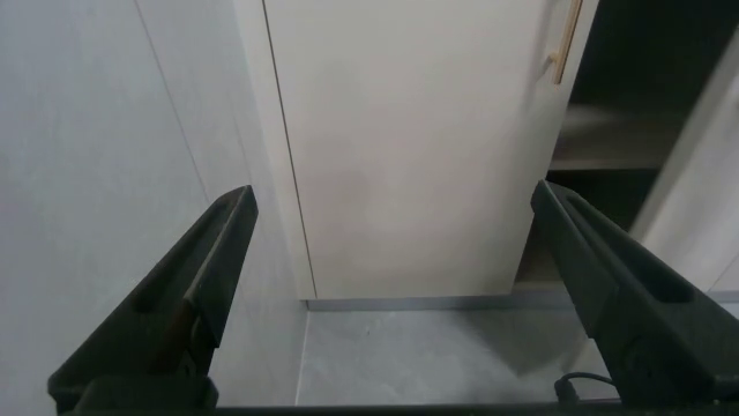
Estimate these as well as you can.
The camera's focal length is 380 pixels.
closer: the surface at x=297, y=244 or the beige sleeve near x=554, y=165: Beige sleeve not found
